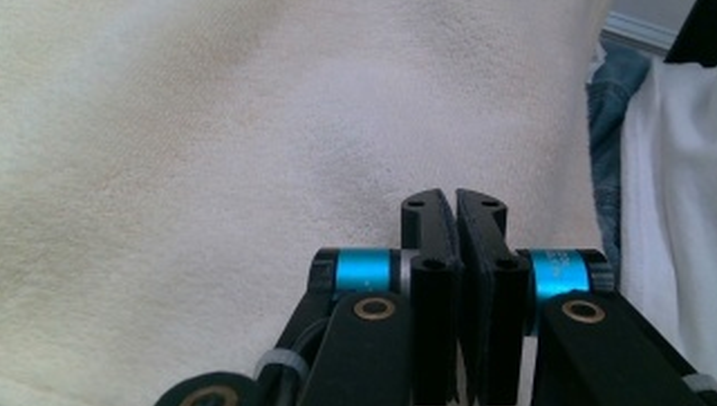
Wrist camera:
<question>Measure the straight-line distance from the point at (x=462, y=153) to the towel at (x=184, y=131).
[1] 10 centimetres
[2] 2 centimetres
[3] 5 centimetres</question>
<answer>[1] 10 centimetres</answer>
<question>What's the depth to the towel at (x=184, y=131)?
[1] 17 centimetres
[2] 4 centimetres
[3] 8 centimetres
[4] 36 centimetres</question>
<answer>[1] 17 centimetres</answer>
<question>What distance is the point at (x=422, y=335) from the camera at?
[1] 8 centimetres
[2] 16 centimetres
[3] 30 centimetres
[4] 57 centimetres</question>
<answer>[1] 8 centimetres</answer>
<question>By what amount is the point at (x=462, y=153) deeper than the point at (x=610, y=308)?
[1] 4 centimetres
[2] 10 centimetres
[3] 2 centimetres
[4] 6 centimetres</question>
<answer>[2] 10 centimetres</answer>
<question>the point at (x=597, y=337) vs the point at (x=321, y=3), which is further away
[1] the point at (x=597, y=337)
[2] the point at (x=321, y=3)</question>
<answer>[2] the point at (x=321, y=3)</answer>
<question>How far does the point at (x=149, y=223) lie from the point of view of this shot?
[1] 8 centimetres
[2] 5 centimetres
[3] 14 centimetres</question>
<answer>[3] 14 centimetres</answer>
